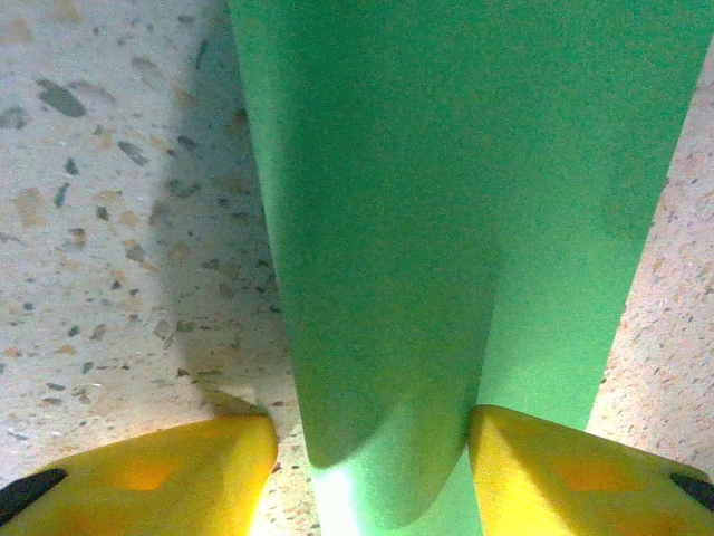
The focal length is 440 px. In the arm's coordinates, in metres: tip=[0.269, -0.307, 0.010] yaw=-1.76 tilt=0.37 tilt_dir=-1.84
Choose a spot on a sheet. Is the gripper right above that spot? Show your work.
Sheet: pixel (445, 168)
Where the gripper would land: (362, 427)
Gap right in the picture ≈ 0.013 m
Gap up in the picture ≈ 0.055 m
Picture right, in the arm's axes = (cos(yaw), sin(yaw)) = (cos(-1.76), sin(-1.76)) = (-0.188, -0.982)
Picture up, in the arm's axes = (-sin(yaw), cos(yaw)) = (0.982, -0.188)
Move = gap right · picture right + gap up · picture up = 0.013 · (-0.188, -0.982) + 0.055 · (0.982, -0.188) = (0.052, -0.023) m
New position = tip + move = (0.269, -0.307) + (0.052, -0.023) = (0.321, -0.330) m
Distance to move = √(0.052² + (-0.023)²) = 0.057 m
Lined up (within 0.02 m)? 0.057 ≥ 0.02, so no
